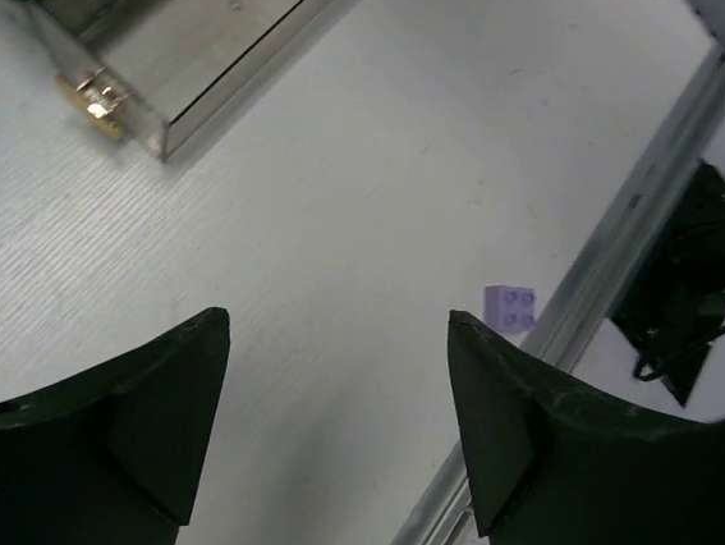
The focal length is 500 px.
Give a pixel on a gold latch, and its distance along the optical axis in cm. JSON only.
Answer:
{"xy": [95, 100], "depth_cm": 24.4}

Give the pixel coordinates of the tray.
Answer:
(210, 68)

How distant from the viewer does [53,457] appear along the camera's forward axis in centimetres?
6.3

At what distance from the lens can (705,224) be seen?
0.442 m

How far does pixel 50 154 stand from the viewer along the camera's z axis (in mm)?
271

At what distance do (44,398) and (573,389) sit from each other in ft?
0.291

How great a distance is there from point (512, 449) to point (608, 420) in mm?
21

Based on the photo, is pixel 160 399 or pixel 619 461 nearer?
pixel 619 461

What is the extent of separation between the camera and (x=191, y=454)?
0.116m

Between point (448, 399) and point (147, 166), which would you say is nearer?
point (147, 166)

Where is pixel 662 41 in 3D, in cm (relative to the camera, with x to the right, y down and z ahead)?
(29.3, -22.5, 48.6)

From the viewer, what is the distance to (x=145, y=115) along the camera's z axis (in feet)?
0.799

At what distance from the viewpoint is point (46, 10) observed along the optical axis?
0.217 m

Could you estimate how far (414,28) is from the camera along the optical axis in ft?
1.224

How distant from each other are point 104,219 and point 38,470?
9.81 inches

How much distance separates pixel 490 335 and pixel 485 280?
0.268 m

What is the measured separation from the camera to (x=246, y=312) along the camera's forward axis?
0.307 metres

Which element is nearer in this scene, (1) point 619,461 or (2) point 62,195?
(1) point 619,461

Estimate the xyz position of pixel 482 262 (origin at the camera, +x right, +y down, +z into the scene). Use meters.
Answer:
(0.090, -0.007, 0.380)
